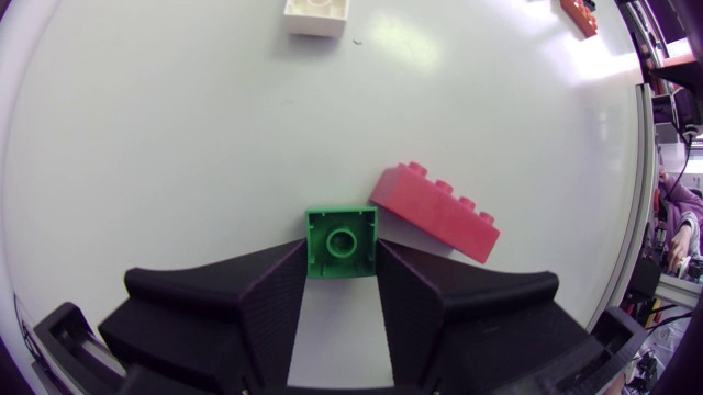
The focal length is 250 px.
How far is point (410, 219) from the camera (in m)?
0.101
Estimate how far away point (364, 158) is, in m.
0.130
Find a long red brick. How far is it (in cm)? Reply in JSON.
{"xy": [433, 211], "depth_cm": 10.2}
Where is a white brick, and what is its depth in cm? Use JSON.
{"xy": [315, 13], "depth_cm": 10.3}
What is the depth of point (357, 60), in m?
0.128
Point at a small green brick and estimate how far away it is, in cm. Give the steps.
Location: (342, 238)
Edge pixels: (341, 209), (341, 278)
Apparent size = 278 - 209 = 69 px
True size ≈ 3.1 cm
Depth = focal length · true size / apparent size = 250 · 3.1 / 69 = 11.2 cm
